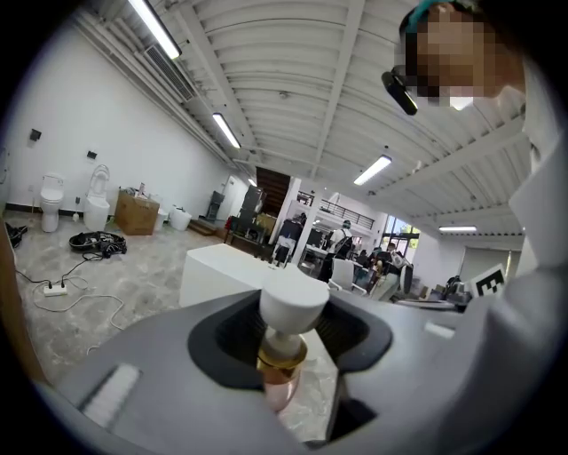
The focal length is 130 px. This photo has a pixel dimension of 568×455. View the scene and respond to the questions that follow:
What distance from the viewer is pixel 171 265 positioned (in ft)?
4.960

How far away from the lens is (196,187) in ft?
11.795

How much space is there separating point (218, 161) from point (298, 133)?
3.193 metres

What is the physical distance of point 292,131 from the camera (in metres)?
2.286

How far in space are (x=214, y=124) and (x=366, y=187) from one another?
4366 mm

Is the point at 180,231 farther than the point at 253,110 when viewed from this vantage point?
Yes

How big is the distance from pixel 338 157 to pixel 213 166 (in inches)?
152.51

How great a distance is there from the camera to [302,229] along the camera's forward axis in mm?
4205

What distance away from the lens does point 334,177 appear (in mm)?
3552

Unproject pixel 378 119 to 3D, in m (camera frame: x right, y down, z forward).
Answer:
(1.230, -1.450, 1.303)

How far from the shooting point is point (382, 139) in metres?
1.607

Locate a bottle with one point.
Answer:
(282, 360)

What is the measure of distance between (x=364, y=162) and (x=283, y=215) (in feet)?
9.261

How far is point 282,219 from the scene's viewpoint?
453.2cm

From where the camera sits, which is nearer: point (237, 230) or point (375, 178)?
point (375, 178)

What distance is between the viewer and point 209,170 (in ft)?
12.741

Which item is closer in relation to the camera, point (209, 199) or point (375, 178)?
point (375, 178)

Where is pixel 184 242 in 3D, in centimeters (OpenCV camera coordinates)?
(-219.3, 32.0, 244.9)
